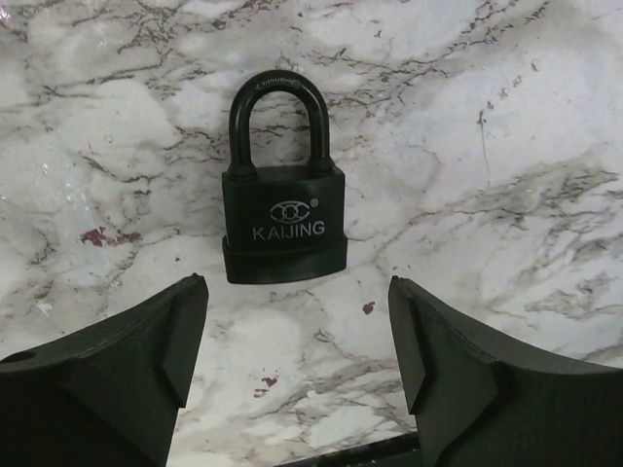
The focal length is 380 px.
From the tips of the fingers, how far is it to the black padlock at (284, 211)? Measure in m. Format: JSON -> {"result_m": 0.033}
